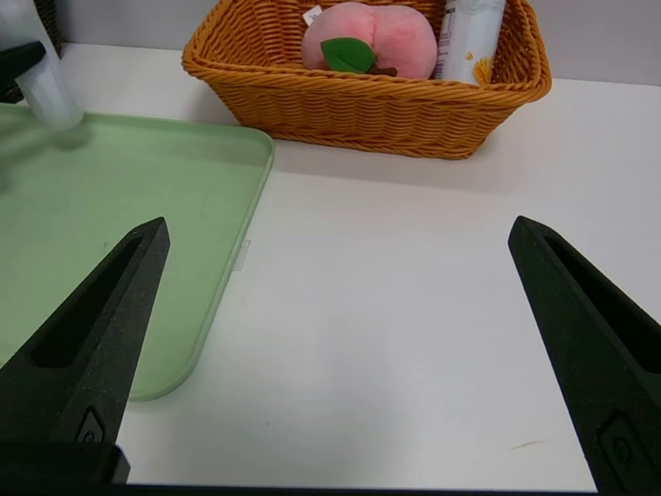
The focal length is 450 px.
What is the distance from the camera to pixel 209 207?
367mm

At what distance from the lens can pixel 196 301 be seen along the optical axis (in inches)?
12.02

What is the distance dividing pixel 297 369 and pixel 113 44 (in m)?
0.509

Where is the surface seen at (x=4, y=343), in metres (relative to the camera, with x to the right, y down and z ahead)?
(-0.214, 0.062, 0.276)

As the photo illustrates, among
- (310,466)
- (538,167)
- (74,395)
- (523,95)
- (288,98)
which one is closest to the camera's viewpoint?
(74,395)

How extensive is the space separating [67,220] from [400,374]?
0.940 feet

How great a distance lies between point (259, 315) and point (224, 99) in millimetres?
203

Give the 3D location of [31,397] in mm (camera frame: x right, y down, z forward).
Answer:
(-48, 24, 67)

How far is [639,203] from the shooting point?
393 mm

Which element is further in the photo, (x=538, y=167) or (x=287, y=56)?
(x=287, y=56)

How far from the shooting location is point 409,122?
1.238 feet

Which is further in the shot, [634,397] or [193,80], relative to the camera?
[193,80]

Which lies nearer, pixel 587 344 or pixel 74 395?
pixel 74 395

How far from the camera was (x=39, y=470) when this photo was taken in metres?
0.057

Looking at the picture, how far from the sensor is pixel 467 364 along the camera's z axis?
0.284 meters

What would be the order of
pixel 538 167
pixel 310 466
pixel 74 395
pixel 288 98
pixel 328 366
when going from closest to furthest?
pixel 74 395, pixel 310 466, pixel 328 366, pixel 288 98, pixel 538 167

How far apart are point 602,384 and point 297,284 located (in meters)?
0.245

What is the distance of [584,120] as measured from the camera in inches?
18.53

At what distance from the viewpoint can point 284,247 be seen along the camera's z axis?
0.343 m

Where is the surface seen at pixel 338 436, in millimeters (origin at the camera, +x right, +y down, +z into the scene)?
(4, 106, 250)

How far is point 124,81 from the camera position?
1.651 feet

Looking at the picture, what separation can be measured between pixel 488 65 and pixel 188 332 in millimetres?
333

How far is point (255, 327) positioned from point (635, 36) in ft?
1.595
